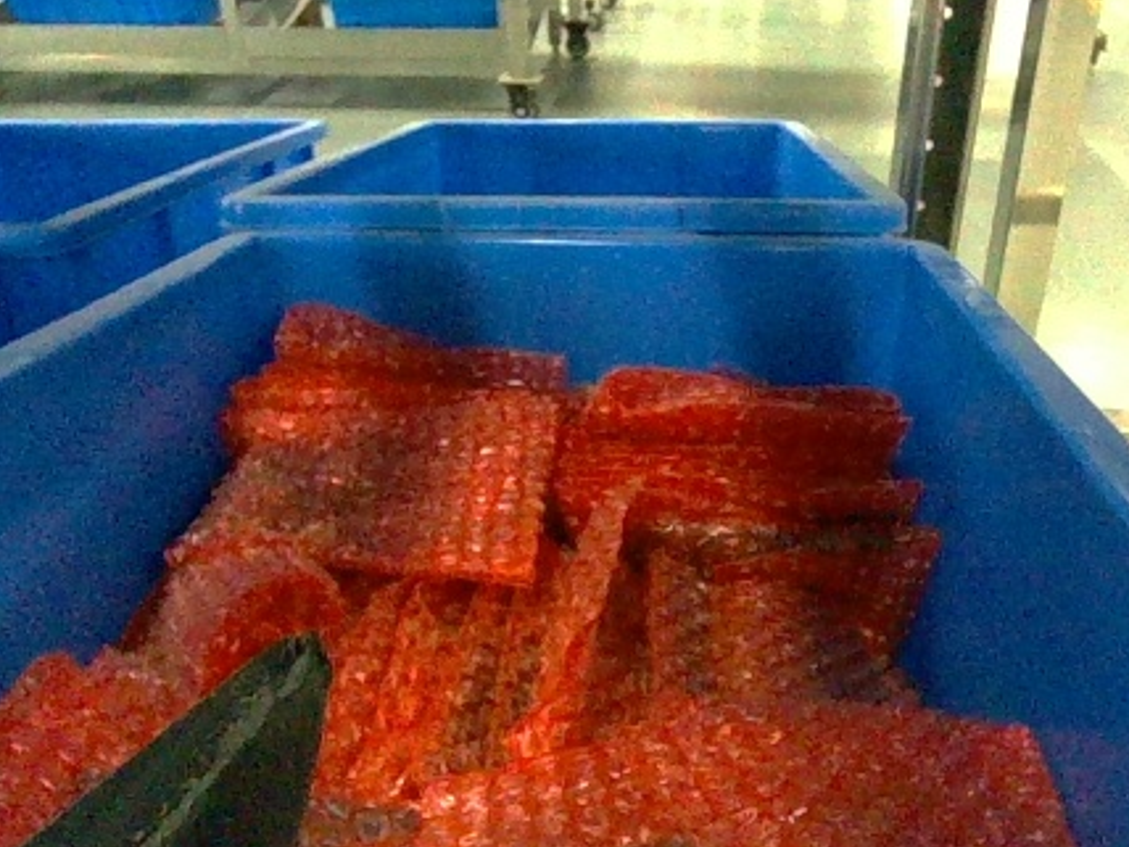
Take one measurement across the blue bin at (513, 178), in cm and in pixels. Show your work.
True span ≈ 35.2 cm
Edge pixels: (275, 178), (871, 178)
Span in pixels = 871 - 275 = 596 px
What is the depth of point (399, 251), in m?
0.516
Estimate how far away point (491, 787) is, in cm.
26.9
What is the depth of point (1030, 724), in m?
0.293
